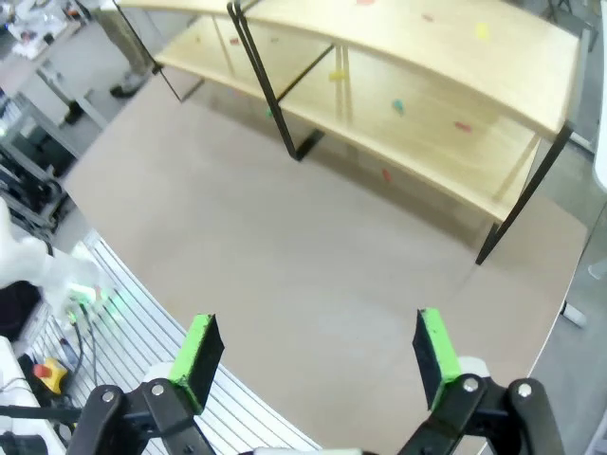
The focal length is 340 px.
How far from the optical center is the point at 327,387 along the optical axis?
0.513 metres

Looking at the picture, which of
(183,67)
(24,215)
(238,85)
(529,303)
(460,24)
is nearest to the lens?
(460,24)

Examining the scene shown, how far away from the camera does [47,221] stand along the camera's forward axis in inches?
73.82

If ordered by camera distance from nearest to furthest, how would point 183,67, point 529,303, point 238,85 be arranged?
point 529,303 < point 238,85 < point 183,67

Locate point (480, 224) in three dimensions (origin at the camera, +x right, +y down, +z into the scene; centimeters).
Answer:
(32.0, -1.5, 55.9)

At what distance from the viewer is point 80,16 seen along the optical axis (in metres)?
3.294

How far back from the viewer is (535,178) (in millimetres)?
291

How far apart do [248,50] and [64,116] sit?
2895 millimetres

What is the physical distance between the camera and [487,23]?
0.302 meters

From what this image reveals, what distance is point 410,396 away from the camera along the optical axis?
1.573 ft

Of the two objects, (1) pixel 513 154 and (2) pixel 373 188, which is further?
(2) pixel 373 188

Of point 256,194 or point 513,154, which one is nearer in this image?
point 513,154

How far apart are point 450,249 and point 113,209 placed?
753 mm

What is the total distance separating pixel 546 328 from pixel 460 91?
17.20 inches

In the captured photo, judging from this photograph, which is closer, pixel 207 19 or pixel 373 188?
pixel 373 188

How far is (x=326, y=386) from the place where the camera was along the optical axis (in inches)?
20.24

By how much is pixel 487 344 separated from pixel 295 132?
0.562m

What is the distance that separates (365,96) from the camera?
20.33 inches

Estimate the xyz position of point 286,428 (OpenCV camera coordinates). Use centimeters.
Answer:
(-3.2, 40.2, 62.2)

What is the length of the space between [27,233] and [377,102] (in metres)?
2.373

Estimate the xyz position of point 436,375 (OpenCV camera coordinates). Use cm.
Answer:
(4.4, 4.6, 9.8)

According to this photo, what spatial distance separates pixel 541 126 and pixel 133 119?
966 mm

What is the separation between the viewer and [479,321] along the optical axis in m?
0.498
